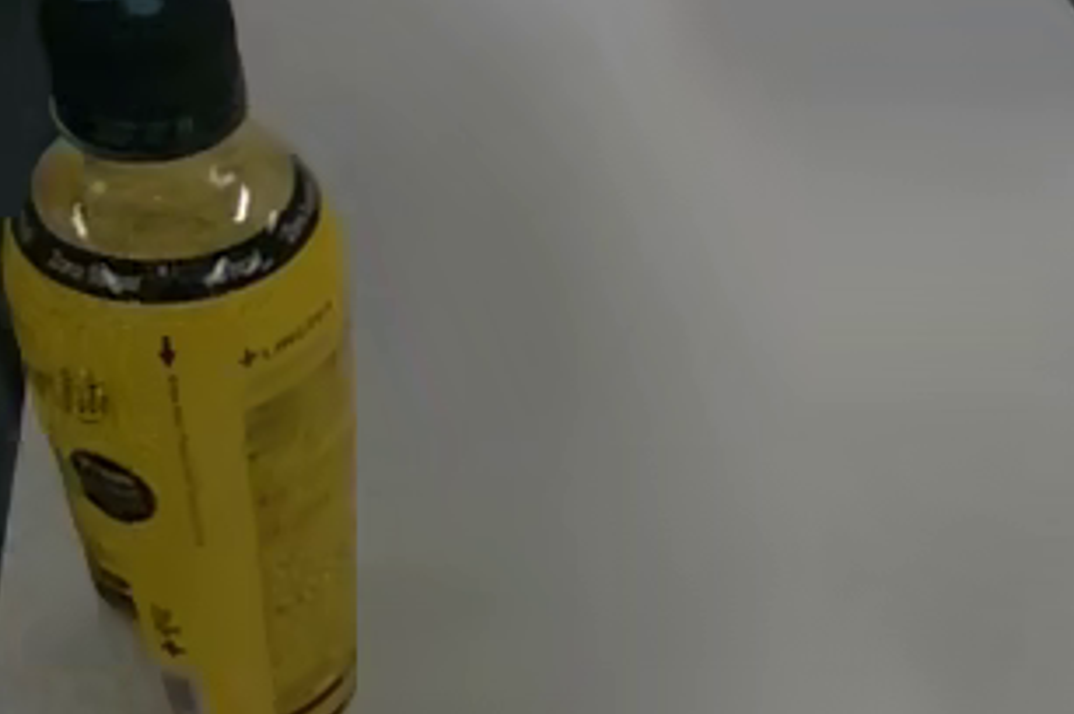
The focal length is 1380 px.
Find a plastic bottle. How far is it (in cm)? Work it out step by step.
Location: (183, 327)
Endpoints: (29, 370), (347, 347)
Size in the image = sqrt((347 - 29)**2 + (370 - 347)**2) = 319 px
Actual size ~ 5.9 cm
Distance = focal length * actual size / size in the image = 1380 * 5.9 / 319 = 25.5 cm
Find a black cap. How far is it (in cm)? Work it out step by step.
Location: (138, 47)
Endpoints: (50, 68), (236, 36)
Size in the image = sqrt((236 - 50)**2 + (68 - 36)**2) = 189 px
Actual size ~ 3.0 cm
Distance = focal length * actual size / size in the image = 1380 * 3.0 / 189 = 21.9 cm
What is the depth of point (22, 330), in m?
0.251
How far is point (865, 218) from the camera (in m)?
0.527
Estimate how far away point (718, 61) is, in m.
0.590
